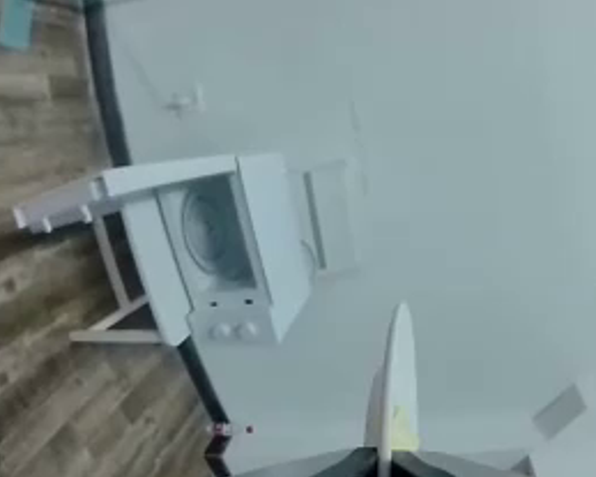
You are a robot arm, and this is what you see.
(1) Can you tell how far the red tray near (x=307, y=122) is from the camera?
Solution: I'd need a view that shows the red tray, and this one doesn't.
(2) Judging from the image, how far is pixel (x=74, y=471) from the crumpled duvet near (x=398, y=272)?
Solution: I can't spot any crumpled duvet.
